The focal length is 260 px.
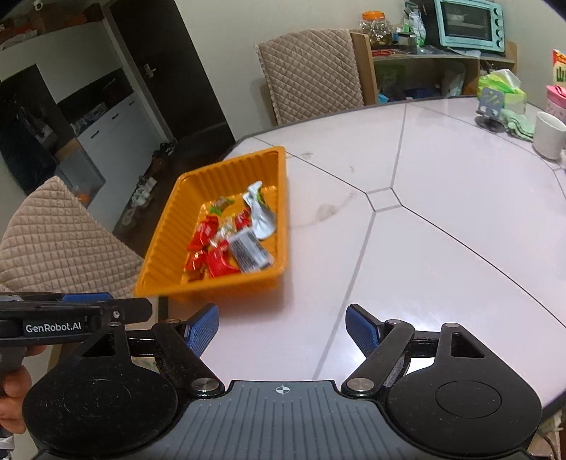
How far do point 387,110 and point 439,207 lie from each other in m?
0.388

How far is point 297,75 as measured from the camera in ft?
3.404

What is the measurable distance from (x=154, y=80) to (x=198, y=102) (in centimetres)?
65.0

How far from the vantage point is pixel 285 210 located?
1.105 ft

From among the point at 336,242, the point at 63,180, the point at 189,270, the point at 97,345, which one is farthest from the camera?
the point at 63,180

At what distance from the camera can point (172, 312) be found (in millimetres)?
366

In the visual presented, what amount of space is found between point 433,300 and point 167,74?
3.263 m

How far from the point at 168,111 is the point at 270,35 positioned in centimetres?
220.0

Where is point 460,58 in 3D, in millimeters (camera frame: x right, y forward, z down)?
(889, 849, -935)

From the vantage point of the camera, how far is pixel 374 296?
29.8cm

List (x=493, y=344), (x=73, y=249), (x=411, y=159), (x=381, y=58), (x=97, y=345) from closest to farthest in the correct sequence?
(x=97, y=345) → (x=493, y=344) → (x=411, y=159) → (x=73, y=249) → (x=381, y=58)

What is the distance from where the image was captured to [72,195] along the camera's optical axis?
0.695 m

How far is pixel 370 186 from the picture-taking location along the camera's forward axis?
421 mm

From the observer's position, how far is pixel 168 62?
224.8 centimetres

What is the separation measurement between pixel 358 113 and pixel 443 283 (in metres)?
0.520

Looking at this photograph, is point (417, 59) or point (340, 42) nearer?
point (340, 42)

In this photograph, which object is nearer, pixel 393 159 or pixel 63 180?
pixel 393 159

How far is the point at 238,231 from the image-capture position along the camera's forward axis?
410 millimetres

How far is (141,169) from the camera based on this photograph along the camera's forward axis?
2403 millimetres

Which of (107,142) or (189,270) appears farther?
(107,142)

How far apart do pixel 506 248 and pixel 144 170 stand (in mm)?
2939

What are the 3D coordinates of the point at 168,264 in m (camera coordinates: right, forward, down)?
(-0.179, 0.383, 0.031)

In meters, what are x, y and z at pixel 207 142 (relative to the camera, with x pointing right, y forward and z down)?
(-0.828, 2.641, -1.110)
